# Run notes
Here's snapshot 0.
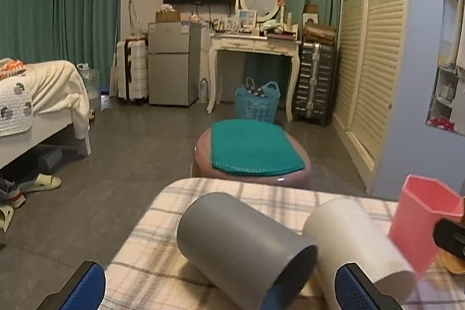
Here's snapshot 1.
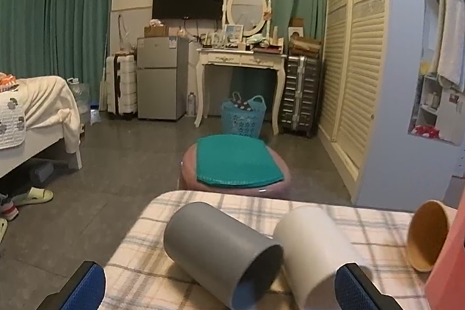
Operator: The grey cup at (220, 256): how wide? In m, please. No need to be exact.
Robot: 0.07
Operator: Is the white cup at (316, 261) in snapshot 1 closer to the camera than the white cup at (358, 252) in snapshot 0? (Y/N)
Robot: N
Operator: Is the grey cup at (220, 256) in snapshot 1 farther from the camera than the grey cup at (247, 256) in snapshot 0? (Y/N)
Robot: Y
